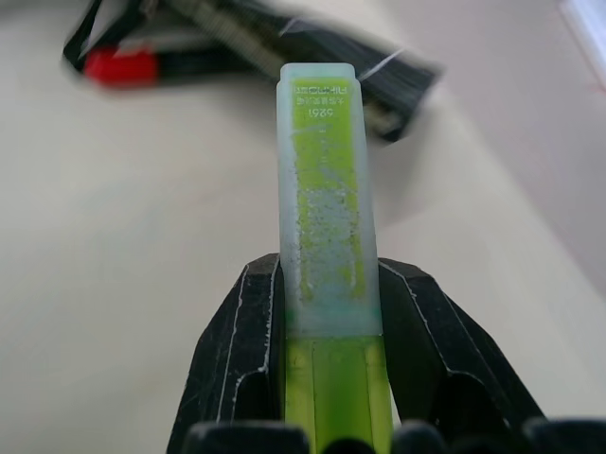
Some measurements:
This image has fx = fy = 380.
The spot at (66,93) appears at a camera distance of 0.185 m.
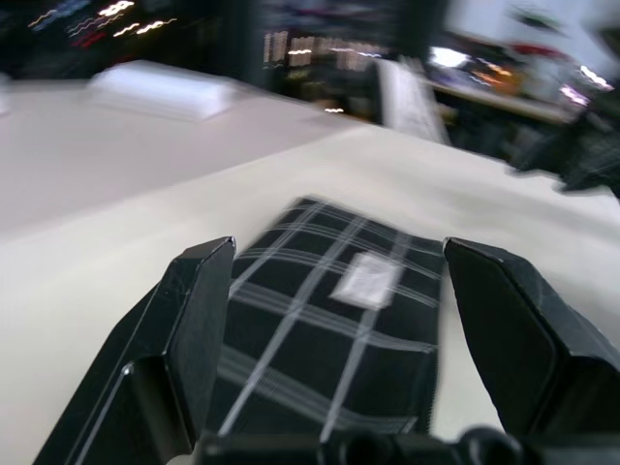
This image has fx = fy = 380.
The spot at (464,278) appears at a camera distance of 0.093 m.
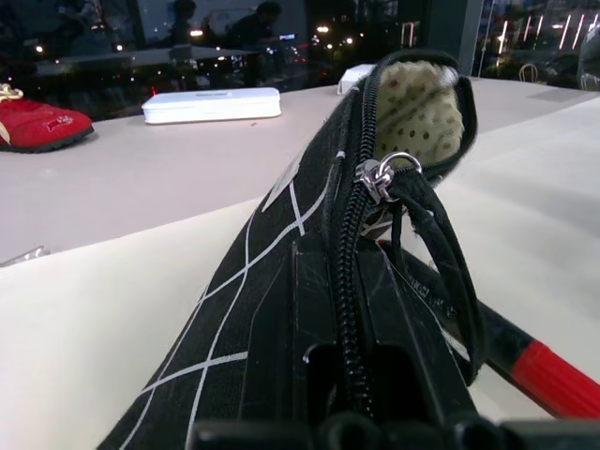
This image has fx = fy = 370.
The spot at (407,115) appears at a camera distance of 0.133 m.
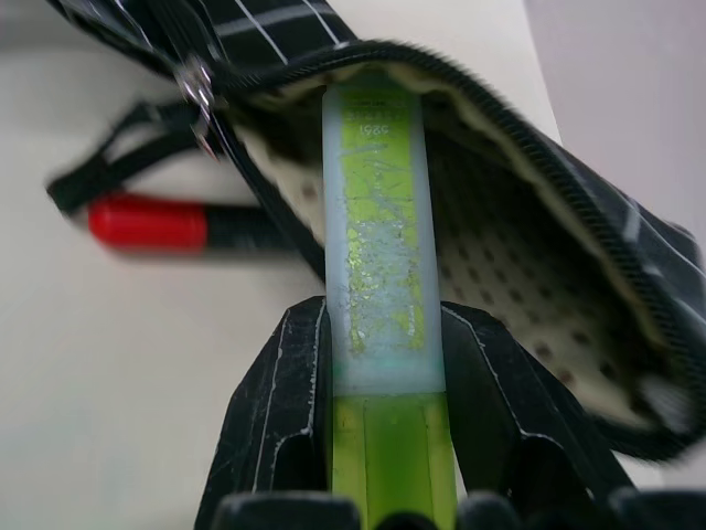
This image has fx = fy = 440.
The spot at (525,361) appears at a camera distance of 0.071 m.
